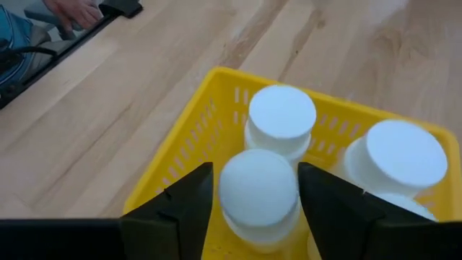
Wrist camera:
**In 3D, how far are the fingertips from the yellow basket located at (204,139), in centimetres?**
7.0 centimetres

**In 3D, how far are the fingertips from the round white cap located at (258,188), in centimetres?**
1.1 centimetres

